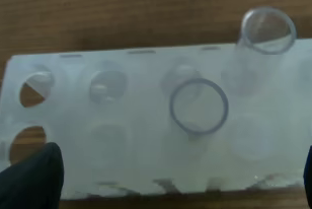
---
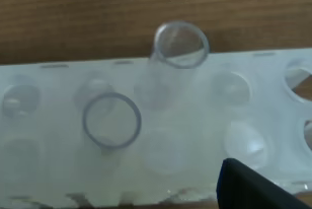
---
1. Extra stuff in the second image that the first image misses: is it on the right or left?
Right
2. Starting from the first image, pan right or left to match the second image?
Right
